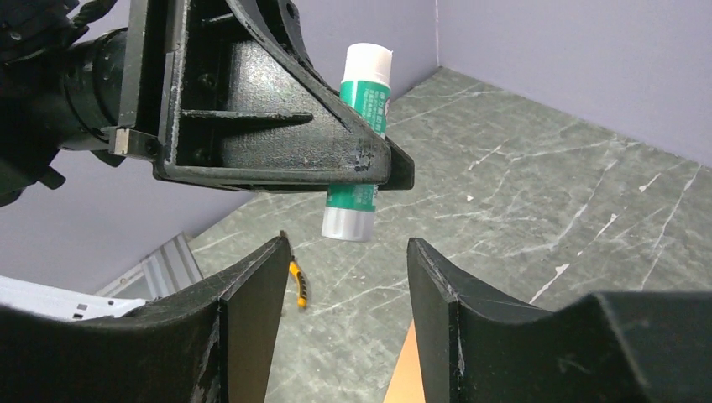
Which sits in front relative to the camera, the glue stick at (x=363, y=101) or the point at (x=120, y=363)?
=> point at (x=120, y=363)
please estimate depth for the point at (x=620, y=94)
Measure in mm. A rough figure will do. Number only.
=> 594
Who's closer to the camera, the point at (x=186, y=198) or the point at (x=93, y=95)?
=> point at (x=93, y=95)
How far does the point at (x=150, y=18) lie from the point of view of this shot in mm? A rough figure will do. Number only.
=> 140
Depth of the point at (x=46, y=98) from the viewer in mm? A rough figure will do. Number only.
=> 179
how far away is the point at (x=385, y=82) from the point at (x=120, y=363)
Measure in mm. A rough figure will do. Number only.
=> 118
